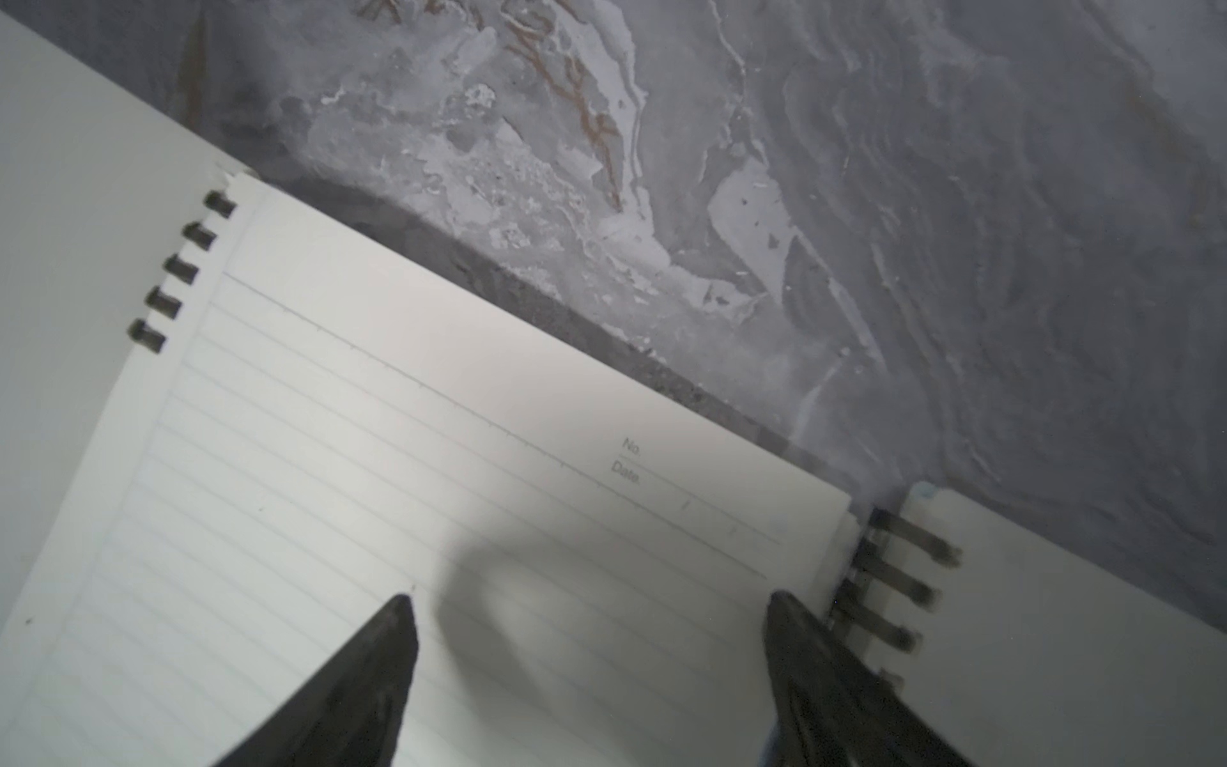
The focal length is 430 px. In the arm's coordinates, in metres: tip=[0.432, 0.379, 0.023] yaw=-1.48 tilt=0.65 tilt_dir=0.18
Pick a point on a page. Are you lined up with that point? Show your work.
Page: at (377, 443)
Where the gripper would land if lowered vertically: (600, 610)
Error right in the picture ~ -0.058 m
Error up in the picture ~ 0.036 m
Picture right, in the arm's axes = (cos(yaw), sin(yaw)) = (cos(-1.48), sin(-1.48)) = (0.091, -0.996)
Picture up, in the arm's axes = (-sin(yaw), cos(yaw)) = (0.996, 0.091)
Move = error right * picture right + error up * picture up = -0.058 * (0.091, -0.996) + 0.036 * (0.996, 0.091) = (0.031, 0.061) m
Target = tip + move = (0.432, 0.379) + (0.031, 0.061) = (0.463, 0.440) m
Length of the move = sqrt(0.031**2 + 0.061**2) = 0.068 m
Lined up (within 0.02 m)? 0.068 >= 0.02, so no
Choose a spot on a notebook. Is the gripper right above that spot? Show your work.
Notebook: at (291, 435)
Where the gripper would land if lowered vertically: (600, 610)
Error right in the picture ~ -0.082 m
Error up in the picture ~ 0.038 m
Picture right, in the arm's axes = (cos(yaw), sin(yaw)) = (cos(-1.48), sin(-1.48)) = (0.091, -0.996)
Picture up, in the arm's axes = (-sin(yaw), cos(yaw)) = (0.996, 0.091)
Move = error right * picture right + error up * picture up = -0.082 * (0.091, -0.996) + 0.038 * (0.996, 0.091) = (0.030, 0.085) m
Target = tip + move = (0.432, 0.379) + (0.030, 0.085) = (0.462, 0.464) m
Length of the move = sqrt(0.030**2 + 0.085**2) = 0.090 m
Lined up (within 0.02 m)? 0.090 >= 0.02, so no
